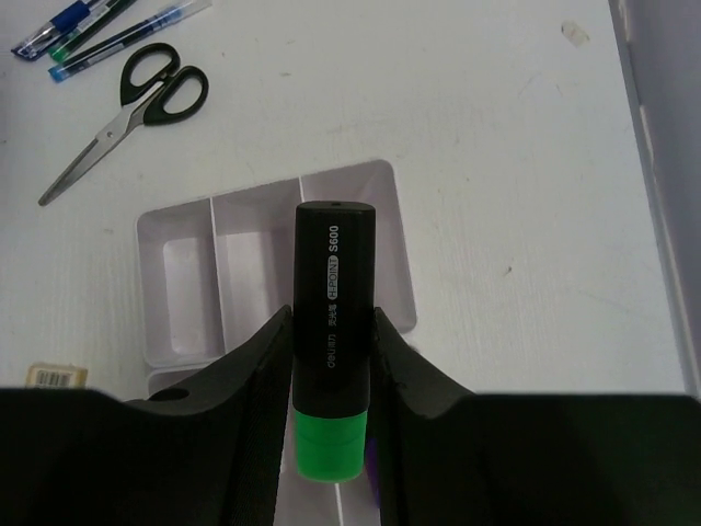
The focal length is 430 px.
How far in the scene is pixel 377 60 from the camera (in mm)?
387

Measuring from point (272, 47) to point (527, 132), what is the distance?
0.25 metres

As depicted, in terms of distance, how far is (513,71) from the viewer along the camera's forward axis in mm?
416

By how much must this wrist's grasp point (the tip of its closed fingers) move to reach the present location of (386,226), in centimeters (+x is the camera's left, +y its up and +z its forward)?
(-2.6, 4.0, 8.9)

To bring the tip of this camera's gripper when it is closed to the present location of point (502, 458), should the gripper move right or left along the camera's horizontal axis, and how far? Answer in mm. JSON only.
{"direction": "right", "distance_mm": 17}

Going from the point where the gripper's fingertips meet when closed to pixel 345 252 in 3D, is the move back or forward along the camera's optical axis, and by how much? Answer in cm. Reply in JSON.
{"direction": "back", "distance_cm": 2.3}

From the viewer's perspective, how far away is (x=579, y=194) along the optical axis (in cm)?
41.2

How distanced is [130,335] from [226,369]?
26.0cm

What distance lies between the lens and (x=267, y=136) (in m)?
0.36

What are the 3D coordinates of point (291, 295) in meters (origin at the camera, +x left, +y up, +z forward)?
(0.046, -0.020, 0.334)

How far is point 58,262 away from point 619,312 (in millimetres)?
478

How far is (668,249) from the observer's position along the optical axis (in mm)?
428

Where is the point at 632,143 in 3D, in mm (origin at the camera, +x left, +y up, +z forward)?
(-288, 129, 433)

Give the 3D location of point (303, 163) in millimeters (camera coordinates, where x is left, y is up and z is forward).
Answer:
(39, 88, 358)

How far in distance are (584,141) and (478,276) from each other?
0.18m

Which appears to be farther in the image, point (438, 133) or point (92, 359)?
point (438, 133)

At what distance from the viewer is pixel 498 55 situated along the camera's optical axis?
1.362 ft

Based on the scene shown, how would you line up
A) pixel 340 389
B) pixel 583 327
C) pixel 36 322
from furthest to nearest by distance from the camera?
pixel 583 327, pixel 36 322, pixel 340 389

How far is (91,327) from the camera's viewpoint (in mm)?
307

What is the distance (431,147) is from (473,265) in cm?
11.3

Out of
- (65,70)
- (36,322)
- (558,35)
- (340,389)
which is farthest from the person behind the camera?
(558,35)

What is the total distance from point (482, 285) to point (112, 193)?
0.31 meters

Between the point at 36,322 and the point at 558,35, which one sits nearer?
the point at 36,322

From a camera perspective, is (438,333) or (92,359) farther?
(438,333)

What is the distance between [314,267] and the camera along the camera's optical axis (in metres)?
0.13

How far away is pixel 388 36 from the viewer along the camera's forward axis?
393 millimetres

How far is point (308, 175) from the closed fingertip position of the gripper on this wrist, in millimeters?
112
